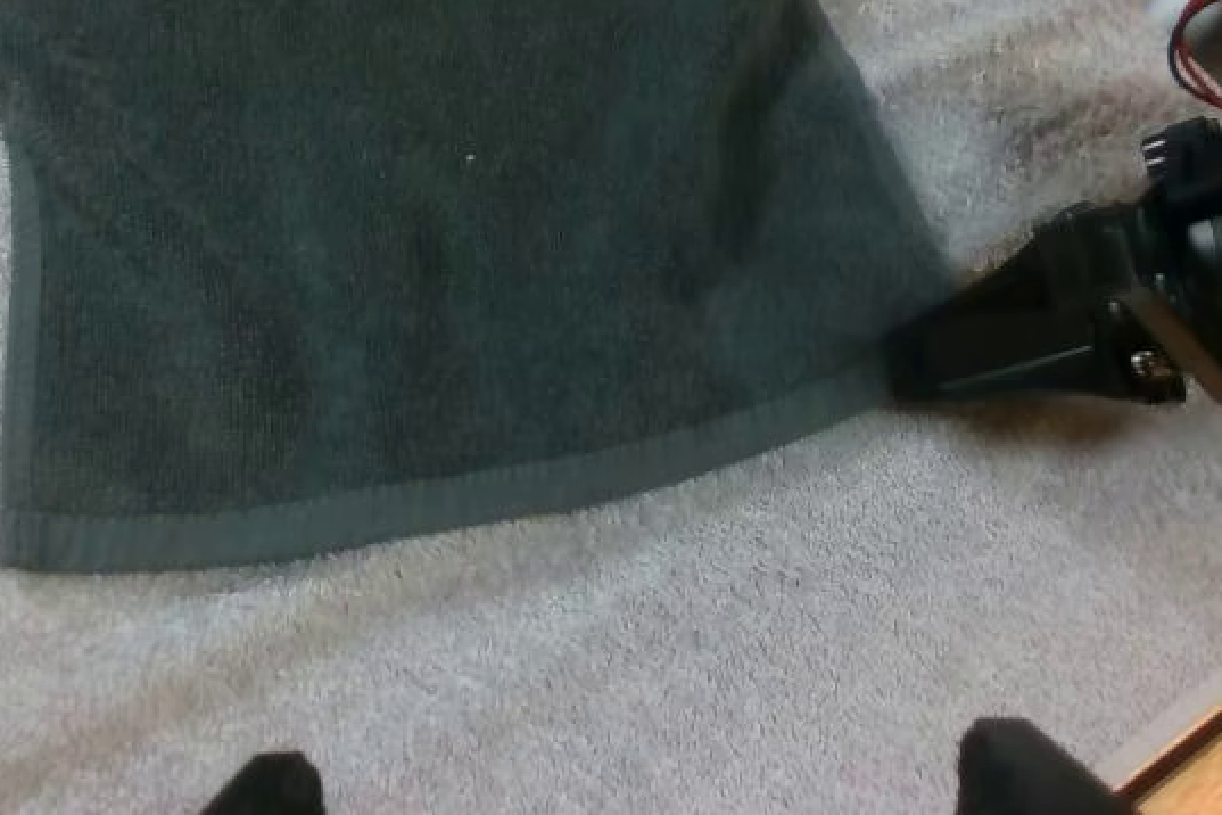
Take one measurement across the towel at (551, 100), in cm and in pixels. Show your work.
True size ≈ 25.1 cm
Opposite edges: (9, 158), (853, 68)
Size in pixels = √((853 - 9)² + (158 - 68)²) = 849 px
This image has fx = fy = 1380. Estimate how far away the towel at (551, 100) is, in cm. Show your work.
Depth = focal length · true size / size in pixels = 1380 · 25.1 / 849 = 40.8 cm
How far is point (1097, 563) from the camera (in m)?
0.398
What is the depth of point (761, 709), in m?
0.366
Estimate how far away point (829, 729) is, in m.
0.367
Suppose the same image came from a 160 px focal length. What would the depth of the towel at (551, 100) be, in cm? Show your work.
Depth = focal length · true size / size in pixels = 160 · 25.1 / 849 = 4.7 cm
